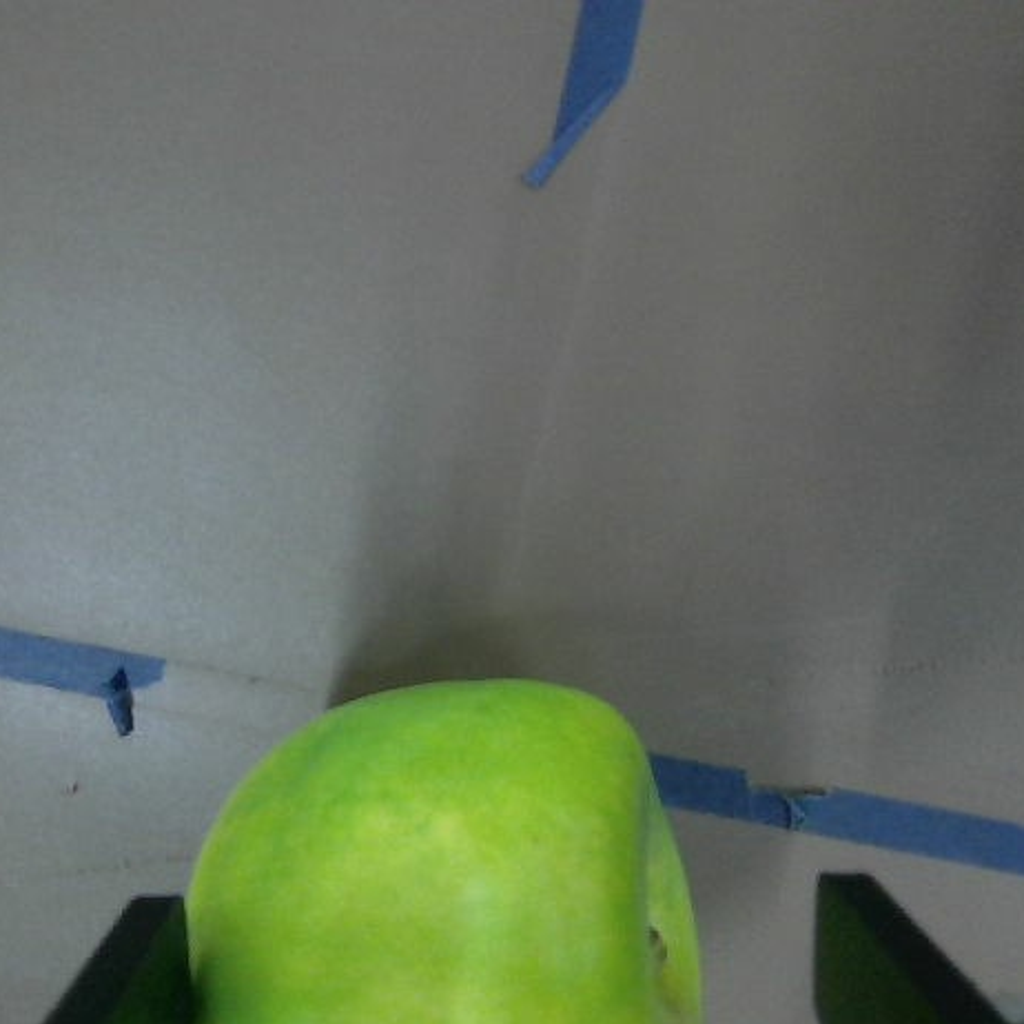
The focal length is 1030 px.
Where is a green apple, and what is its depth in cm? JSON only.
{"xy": [442, 876], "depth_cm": 14.3}
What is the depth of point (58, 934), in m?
0.204
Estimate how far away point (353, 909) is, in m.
0.143
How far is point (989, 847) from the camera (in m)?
0.190
